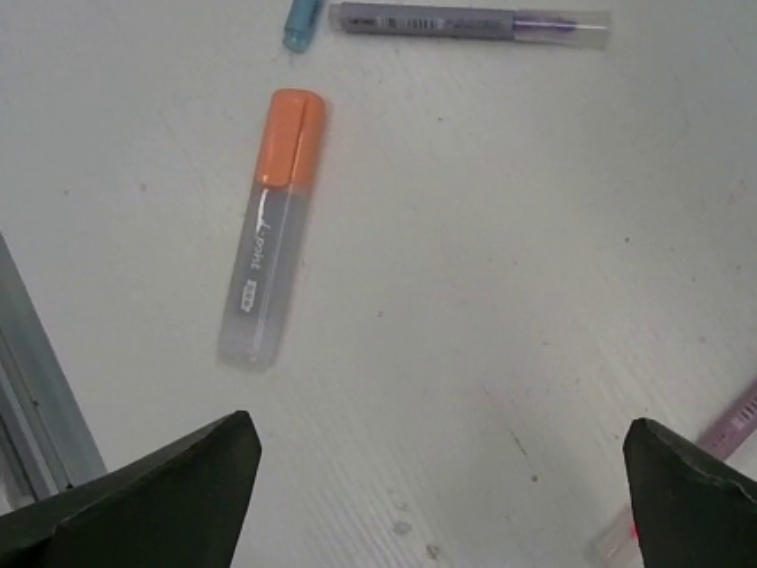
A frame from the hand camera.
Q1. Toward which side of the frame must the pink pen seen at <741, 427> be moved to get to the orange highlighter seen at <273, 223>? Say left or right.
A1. left

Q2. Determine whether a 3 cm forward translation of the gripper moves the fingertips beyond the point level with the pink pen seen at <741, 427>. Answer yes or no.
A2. no

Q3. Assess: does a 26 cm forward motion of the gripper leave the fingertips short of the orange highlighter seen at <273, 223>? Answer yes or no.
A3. no

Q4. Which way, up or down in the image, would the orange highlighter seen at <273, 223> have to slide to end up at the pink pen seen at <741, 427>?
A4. down

